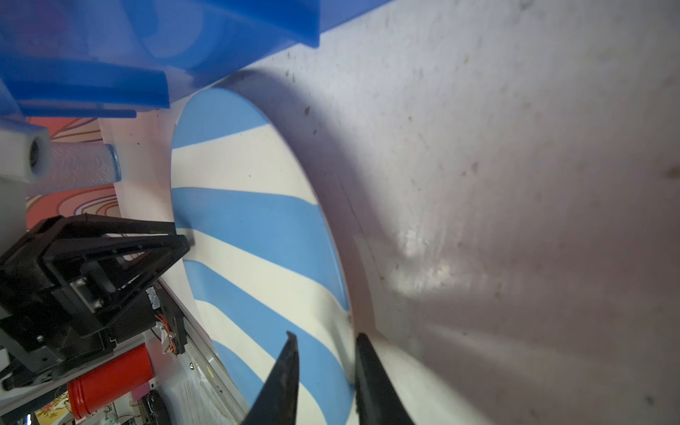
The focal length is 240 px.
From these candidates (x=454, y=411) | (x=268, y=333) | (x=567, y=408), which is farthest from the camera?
(x=268, y=333)

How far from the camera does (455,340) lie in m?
0.082

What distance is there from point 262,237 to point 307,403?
0.311 feet

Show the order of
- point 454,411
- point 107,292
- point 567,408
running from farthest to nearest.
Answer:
point 107,292
point 454,411
point 567,408

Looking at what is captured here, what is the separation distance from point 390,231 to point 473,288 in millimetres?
31

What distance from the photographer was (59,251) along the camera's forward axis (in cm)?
15.4

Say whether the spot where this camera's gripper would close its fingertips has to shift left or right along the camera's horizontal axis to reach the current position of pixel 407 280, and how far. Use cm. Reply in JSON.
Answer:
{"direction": "right", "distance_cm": 3.1}

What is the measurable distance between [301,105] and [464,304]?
3.61 inches

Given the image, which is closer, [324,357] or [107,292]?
[324,357]

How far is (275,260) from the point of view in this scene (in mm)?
123

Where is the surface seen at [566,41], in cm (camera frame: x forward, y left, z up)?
(5.0, -5.1, 3.4)

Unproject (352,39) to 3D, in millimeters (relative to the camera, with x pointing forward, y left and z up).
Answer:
(79, -9, 54)

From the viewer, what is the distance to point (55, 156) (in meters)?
0.372

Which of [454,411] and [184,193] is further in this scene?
[184,193]

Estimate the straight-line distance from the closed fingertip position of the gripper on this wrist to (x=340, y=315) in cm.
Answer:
1.4

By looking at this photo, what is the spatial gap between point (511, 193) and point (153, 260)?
9.64 inches

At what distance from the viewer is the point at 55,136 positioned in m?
0.486

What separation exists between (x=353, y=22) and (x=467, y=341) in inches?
4.18

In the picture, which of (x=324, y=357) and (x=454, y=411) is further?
(x=324, y=357)

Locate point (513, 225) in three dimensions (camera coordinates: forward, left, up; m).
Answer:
(0.064, -0.050, -0.004)

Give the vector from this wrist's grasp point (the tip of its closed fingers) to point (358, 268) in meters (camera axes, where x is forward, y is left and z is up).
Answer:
(0.009, -0.015, 0.027)

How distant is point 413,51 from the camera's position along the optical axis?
6.9cm

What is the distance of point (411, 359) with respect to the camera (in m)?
0.096

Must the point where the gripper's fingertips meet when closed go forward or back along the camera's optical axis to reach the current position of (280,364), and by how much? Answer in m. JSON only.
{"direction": "back", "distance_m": 0.019}

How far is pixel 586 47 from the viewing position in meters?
0.049

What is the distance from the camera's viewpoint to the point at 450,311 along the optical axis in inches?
3.19

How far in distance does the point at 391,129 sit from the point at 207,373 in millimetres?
363
